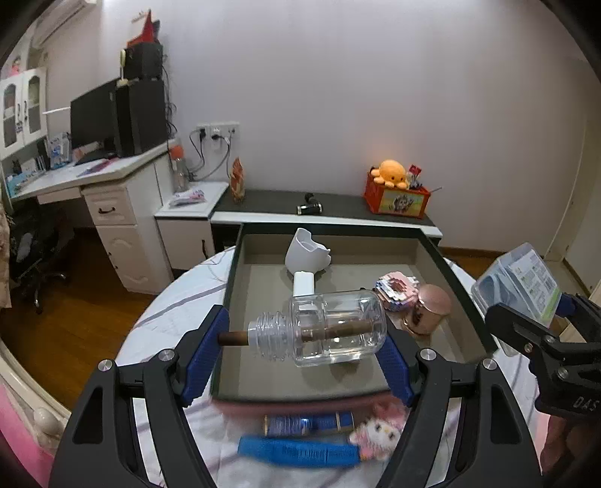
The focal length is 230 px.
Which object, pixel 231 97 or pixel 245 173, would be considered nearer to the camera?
pixel 231 97

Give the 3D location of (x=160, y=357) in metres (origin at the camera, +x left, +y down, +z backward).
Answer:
(0.050, 0.041, -0.069)

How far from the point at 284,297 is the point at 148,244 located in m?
0.97

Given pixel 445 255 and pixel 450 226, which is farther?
pixel 445 255

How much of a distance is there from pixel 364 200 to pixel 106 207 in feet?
4.45

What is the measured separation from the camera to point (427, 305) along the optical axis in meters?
0.21

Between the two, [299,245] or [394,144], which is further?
[394,144]

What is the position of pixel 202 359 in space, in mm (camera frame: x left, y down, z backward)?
(36, 44, -78)

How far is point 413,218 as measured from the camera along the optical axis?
116.7cm

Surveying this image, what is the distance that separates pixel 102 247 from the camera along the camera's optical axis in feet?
4.60

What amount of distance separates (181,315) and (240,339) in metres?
0.19

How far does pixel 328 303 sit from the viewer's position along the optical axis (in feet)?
0.35

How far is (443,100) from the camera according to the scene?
0.94m

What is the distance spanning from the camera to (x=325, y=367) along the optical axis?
21.1 cm

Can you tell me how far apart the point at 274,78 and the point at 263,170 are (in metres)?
0.53

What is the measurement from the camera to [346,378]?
20.0 cm

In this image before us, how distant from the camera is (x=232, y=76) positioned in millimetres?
930
